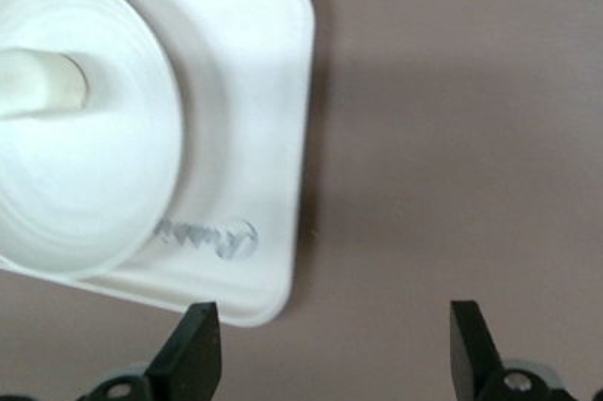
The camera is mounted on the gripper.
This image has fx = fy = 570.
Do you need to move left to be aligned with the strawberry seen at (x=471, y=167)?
I can't see the strawberry here.
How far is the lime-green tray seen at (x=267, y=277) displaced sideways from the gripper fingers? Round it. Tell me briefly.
This image doesn't seem to have a lime-green tray in it.
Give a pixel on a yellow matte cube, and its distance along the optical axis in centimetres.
I can't find the yellow matte cube in this picture.
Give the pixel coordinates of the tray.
(x=259, y=147)
